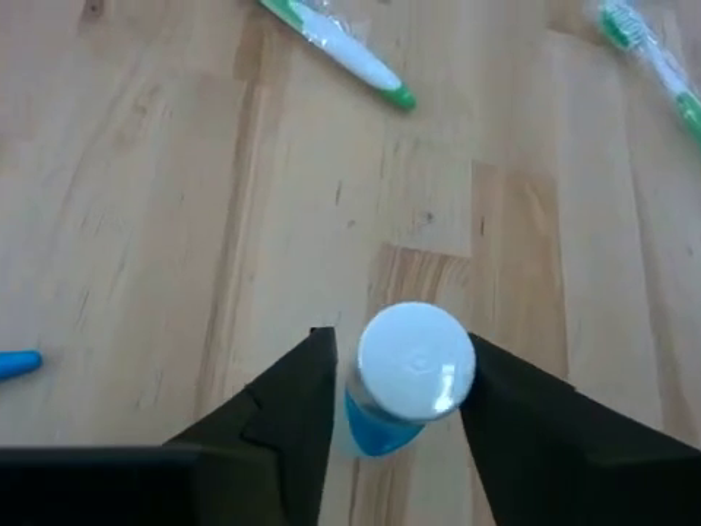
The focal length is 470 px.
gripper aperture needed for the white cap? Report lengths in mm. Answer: 22 mm.
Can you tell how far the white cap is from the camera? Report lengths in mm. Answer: 88 mm.
